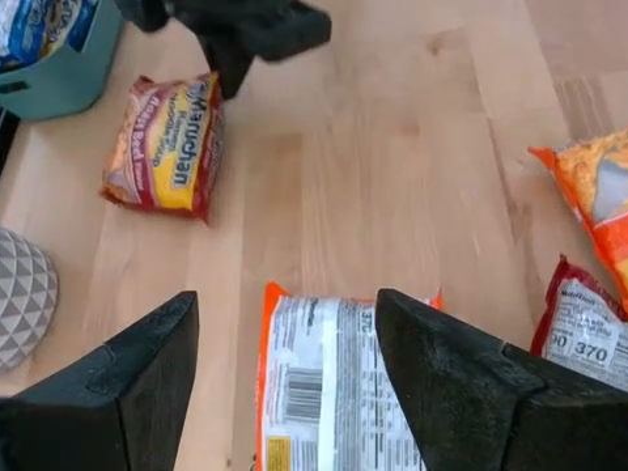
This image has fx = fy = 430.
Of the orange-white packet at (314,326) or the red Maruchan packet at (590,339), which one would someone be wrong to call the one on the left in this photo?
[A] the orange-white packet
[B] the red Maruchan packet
B
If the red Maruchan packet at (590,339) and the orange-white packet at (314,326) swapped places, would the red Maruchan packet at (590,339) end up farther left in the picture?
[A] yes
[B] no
A
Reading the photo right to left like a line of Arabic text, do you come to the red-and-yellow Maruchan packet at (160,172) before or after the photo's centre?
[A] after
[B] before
A
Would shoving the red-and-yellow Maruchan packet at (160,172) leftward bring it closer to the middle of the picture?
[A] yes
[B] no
B
